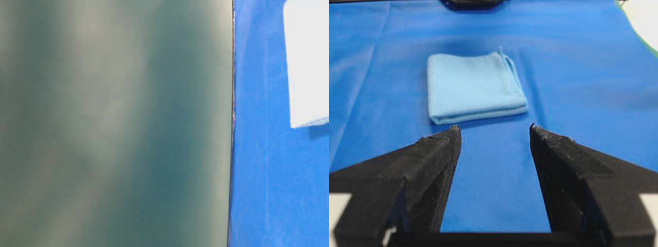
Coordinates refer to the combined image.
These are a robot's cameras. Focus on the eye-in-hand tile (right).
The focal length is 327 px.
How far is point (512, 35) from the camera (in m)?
0.639
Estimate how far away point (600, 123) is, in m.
0.462
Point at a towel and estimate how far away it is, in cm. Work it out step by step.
Position in the image: (475, 86)
Edge pixels: (428, 90), (519, 81)
Apparent span = √((519 - 428)² + (90 - 81)²) = 91 px
Actual span ≈ 14.4 cm
Depth = focal length × actual span / apparent span = 327 × 14.4 / 91 = 51.7 cm
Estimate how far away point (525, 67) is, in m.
0.562
